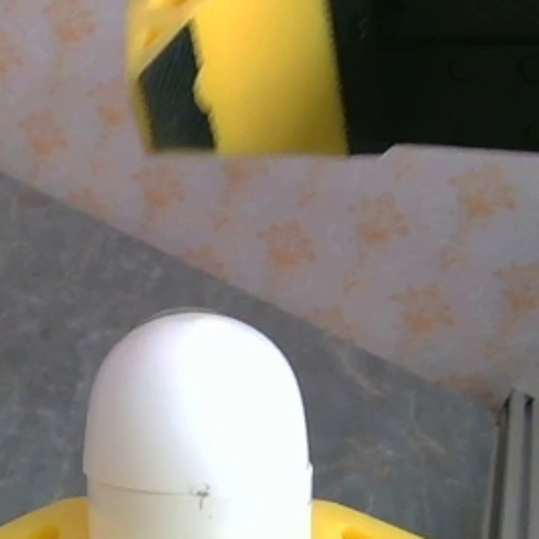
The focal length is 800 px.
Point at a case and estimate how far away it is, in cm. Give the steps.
Position in the image: (196, 457)
Edge pixels: (87, 523), (311, 523)
Size in pixels = 311 - 87 = 224 px
True size: about 2.0 cm
Distance from the camera = focal length * true size / size in pixels = 800 * 2.0 / 224 = 7.1 cm
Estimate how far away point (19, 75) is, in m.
0.826
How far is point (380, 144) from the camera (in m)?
0.187
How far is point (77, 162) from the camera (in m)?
0.831
